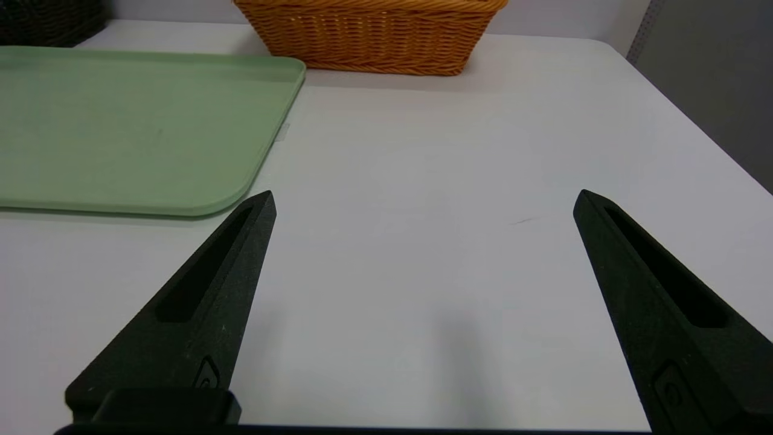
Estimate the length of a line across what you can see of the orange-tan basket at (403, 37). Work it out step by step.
Actual span ≈ 23.7 cm
Opposite edges: (261, 37), (479, 37)
Apparent span = 479 - 261 = 218 px
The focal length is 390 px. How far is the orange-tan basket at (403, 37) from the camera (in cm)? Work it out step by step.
Depth = focal length * actual span / apparent span = 390 * 23.7 / 218 = 42.4 cm
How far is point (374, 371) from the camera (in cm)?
19.1
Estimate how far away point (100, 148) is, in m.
0.32
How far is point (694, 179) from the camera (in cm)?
31.7
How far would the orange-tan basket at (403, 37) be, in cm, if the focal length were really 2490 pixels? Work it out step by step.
Depth = focal length * actual span / apparent span = 2490 * 23.7 / 218 = 270.7 cm
